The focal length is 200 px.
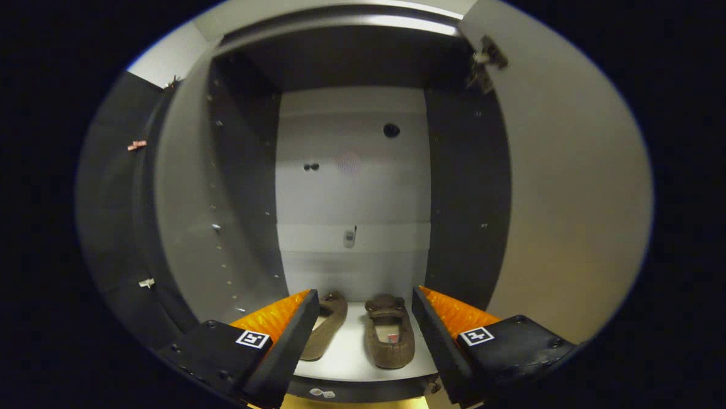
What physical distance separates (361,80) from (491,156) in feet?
1.13

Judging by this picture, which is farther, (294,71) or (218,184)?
(294,71)

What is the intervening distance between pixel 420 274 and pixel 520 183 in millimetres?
361

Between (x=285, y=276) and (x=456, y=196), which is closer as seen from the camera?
(x=456, y=196)

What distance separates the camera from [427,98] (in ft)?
1.24

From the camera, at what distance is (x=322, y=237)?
0.43 metres

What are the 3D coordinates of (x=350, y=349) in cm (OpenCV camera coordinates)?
(-2.3, 28.5, 25.6)

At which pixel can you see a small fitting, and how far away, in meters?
[350, 237], 0.426 meters

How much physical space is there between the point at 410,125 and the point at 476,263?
348 mm

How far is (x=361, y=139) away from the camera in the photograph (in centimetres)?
41.1

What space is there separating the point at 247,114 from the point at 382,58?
266 millimetres

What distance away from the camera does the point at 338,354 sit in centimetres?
24.1

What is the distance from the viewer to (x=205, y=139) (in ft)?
0.61

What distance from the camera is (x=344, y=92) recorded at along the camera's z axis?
40.1 centimetres

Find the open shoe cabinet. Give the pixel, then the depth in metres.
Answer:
[352, 181], 0.417 metres

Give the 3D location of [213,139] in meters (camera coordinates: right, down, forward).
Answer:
(-0.205, -0.102, 0.202)

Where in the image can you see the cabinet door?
(571,200)

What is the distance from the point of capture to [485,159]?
0.650 ft

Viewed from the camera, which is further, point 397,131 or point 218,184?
point 397,131

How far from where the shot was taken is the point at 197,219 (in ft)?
0.60
